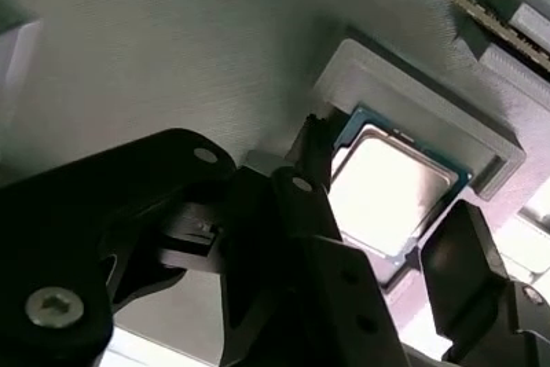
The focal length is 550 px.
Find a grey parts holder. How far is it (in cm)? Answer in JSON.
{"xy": [367, 76], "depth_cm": 13.5}
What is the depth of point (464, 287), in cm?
13.7
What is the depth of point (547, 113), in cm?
15.0
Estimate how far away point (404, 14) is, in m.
0.137
